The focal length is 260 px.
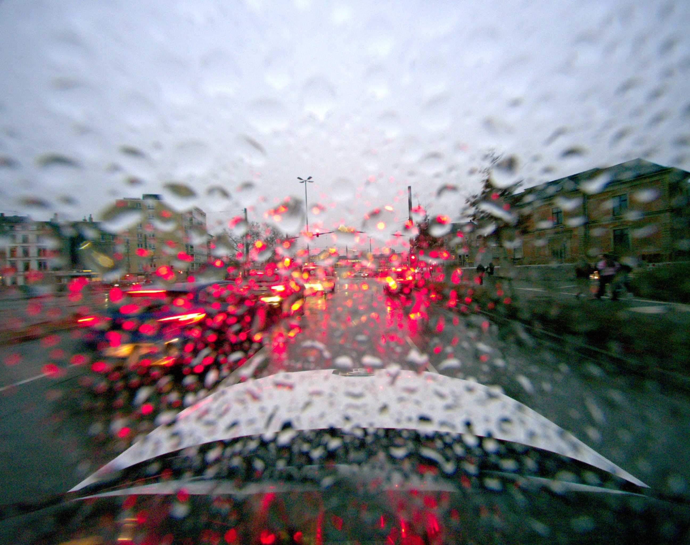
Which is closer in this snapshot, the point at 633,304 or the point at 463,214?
the point at 633,304

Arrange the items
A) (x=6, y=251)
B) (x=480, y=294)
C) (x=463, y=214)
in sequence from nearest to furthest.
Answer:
(x=463, y=214) → (x=480, y=294) → (x=6, y=251)

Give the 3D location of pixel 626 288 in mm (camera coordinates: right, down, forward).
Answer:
(4386, 273, 4096)

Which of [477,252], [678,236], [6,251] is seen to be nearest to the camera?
[678,236]

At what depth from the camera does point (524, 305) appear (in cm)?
722

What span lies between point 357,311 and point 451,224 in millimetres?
12859

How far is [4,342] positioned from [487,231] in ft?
43.1

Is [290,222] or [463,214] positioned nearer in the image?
[463,214]

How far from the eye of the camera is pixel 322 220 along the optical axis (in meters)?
28.4

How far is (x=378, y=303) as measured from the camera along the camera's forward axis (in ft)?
56.8

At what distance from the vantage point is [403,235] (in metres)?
28.7

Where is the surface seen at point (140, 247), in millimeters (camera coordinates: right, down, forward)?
(-56411, -6123, 69541)

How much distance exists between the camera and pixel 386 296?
17446mm

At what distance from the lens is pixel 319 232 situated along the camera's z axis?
28.6 m

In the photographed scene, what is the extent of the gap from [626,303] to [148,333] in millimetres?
7191

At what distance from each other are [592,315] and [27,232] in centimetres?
10460

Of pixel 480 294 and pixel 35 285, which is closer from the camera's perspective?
pixel 480 294

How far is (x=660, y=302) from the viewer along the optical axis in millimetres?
3902

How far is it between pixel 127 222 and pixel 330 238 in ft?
231

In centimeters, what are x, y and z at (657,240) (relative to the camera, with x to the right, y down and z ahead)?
(471, -46, 395)

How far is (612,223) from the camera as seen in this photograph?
4235 mm

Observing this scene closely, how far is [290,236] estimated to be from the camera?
28299 millimetres

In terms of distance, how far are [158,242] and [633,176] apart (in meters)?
87.5
